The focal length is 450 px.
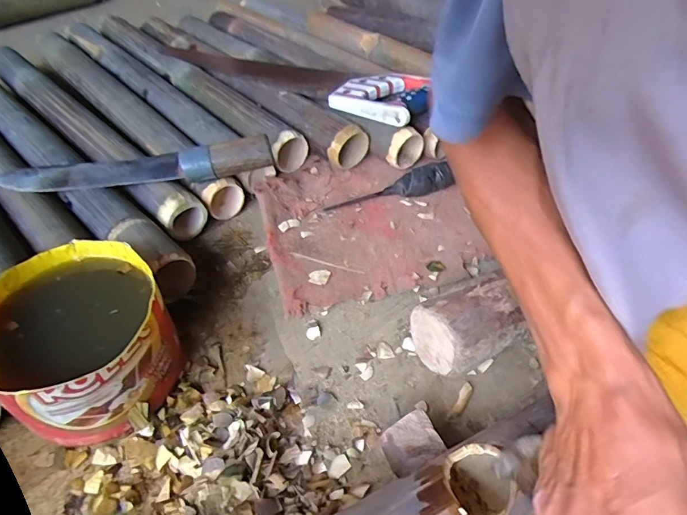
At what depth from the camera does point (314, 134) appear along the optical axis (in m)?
0.628

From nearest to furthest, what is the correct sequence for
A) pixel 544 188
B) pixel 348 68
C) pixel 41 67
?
1. pixel 544 188
2. pixel 348 68
3. pixel 41 67

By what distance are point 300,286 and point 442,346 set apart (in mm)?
167

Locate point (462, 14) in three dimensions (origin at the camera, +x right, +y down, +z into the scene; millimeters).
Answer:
(62, -127, 239)

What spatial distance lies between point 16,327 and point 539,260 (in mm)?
401

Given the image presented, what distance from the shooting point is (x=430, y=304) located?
0.416 m

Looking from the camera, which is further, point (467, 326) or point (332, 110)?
point (332, 110)

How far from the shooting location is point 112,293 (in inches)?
15.56

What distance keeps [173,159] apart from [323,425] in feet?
1.129

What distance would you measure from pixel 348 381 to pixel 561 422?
0.698ft

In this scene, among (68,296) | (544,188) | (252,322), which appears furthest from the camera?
(252,322)

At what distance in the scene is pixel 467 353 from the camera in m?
0.403

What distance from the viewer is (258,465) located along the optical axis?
0.349 metres

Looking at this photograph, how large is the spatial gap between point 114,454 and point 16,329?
0.131 metres

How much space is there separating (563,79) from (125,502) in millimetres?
395

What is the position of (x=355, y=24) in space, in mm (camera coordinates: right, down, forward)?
(21, -433, 836)

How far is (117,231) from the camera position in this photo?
468 millimetres

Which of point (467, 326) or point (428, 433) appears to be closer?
point (428, 433)

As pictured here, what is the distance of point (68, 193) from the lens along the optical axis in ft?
1.695

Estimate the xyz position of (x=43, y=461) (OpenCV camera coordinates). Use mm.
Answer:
(-250, 171, 362)

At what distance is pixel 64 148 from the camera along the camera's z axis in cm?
59.6

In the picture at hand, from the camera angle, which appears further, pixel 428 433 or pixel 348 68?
pixel 348 68

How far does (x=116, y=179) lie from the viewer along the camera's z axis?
520 mm
